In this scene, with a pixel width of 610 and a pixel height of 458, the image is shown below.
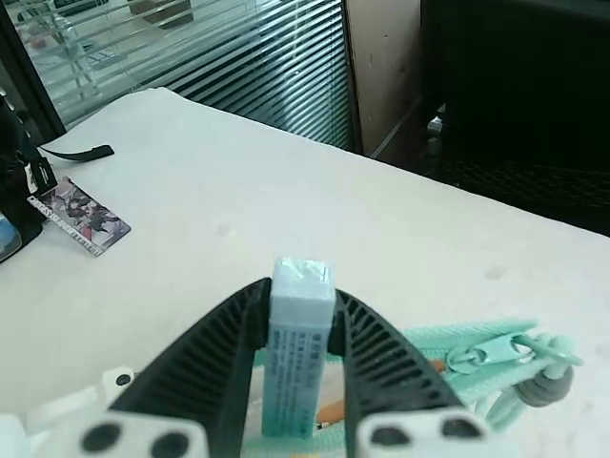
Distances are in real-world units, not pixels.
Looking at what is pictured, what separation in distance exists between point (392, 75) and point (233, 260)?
101.5 centimetres

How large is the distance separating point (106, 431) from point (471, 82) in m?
0.686

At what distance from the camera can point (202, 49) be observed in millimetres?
840

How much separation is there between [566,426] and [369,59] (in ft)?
3.331

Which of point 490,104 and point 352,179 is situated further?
point 490,104

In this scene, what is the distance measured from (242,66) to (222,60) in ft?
0.187

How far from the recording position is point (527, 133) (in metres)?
0.656

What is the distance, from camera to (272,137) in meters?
0.597

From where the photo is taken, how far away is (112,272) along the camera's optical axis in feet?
1.463

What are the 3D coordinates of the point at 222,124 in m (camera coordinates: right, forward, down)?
(-0.135, 0.631, -0.154)

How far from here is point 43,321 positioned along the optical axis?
1.343 ft

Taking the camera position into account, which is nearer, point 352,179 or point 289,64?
point 352,179

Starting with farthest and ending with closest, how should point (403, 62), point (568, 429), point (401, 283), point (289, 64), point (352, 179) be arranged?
point (403, 62)
point (289, 64)
point (352, 179)
point (401, 283)
point (568, 429)

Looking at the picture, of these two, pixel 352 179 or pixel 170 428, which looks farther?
pixel 352 179

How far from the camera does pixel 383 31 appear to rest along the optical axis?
3.816 ft

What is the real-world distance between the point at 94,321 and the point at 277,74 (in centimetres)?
78.4

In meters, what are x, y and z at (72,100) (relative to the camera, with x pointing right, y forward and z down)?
(-0.378, 0.675, -0.201)

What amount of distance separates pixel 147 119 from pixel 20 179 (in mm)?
241

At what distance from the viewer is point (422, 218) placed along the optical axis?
47.3 cm

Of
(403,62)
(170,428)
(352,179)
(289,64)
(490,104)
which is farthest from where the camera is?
(403,62)

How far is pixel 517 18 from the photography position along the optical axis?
19.87 inches

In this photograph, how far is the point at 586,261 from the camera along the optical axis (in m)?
0.418

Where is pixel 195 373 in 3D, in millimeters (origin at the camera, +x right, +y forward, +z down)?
(-25, 92, 31)
